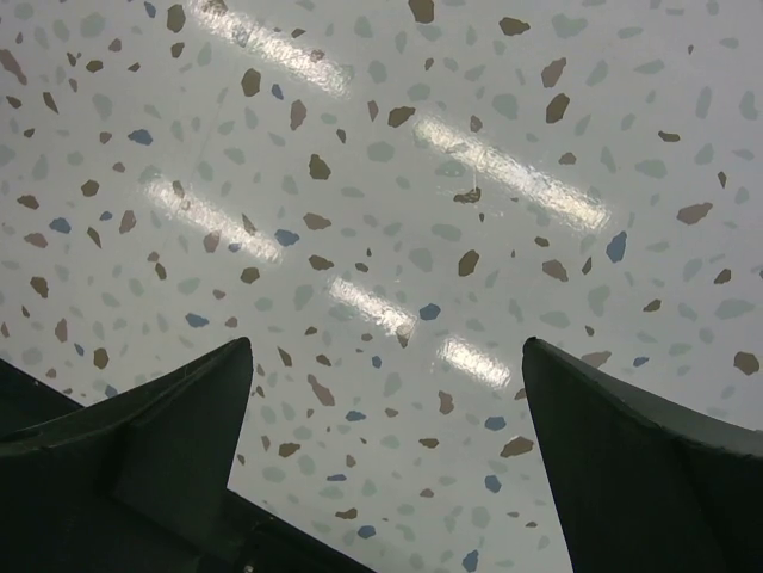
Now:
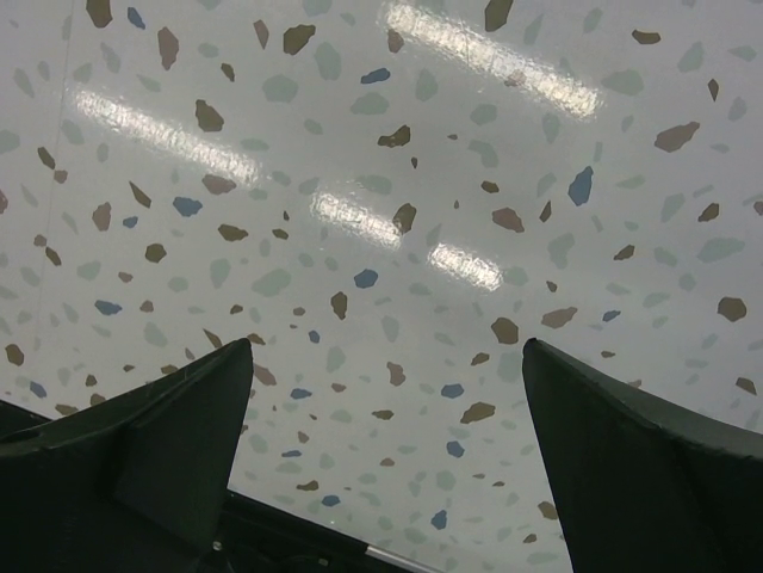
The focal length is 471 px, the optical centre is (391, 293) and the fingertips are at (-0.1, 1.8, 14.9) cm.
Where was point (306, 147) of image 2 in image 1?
[395, 197]
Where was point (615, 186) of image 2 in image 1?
[645, 249]
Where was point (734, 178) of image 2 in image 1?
[742, 249]
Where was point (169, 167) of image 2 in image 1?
[278, 205]
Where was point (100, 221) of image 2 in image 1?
[209, 244]
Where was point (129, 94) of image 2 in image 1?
[258, 146]
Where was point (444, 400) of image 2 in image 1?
[487, 432]
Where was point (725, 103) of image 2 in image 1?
[732, 190]
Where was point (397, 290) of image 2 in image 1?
[455, 324]
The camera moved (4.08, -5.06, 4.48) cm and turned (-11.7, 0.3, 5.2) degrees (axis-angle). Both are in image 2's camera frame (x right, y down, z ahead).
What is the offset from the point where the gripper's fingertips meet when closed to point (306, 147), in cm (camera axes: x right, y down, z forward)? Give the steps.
In image 1: (395, 197)
Lens distortion: small
With the camera's turn undone = (395, 197) rotated by (11.7, -0.3, -5.2) degrees = (379, 91)
Disparity in x = 379 - 306 = 73 px
Pixels from centre = 379 - 391 = -12 px
Depth = (focal length * move right - pixels from centre * move ahead) / disparity = (471 * 4.08 - (-12) * 4.48) / 73 = (1921.68 - (-53.76)) / 73 = 1975.44 / 73 = 27.1 cm
Right of the camera = (x - centre x) * depth / focal length = (306 - 391) * 27.1 / 471 = -4.9 cm
Down from the camera = (y - centre y) * depth / focal length = (147 - 293) * 27.1 / 471 = -8.4 cm
Offset = (right, down, depth) - fingertips = (-4.9, -8.4, 27.1) - (-0.1, 1.8, 14.9) = (-4.8, -10.2, 12.2) cm
If I closed now, would that point be between the fingertips? no
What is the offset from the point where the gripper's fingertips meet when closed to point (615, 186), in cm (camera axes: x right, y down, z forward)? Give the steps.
In image 1: (645, 249)
Lens distortion: small
With the camera's turn undone = (645, 249) rotated by (11.7, -0.3, -5.2) degrees = (644, 125)
Disparity in y = 125 - 186 = -61 px
Pixels from centre = 125 - 293 = -168 px
Depth = (focal length * move down - pixels from centre * move ahead) / disparity = (471 * (-5.06) - (-168) * 4.48) / (-61) = (-2383.26 - (-752.64)) / (-61) = -1630.62 / (-61) = 26.7 cm
Right of the camera: about 12.9 cm
Down from the camera: about -6.1 cm
Offset = (right, down, depth) - fingertips = (12.9, -6.1, 26.7) - (-0.1, 1.8, 14.9) = (13.0, -7.9, 11.8) cm
If I closed now, would that point be between the fingertips? no
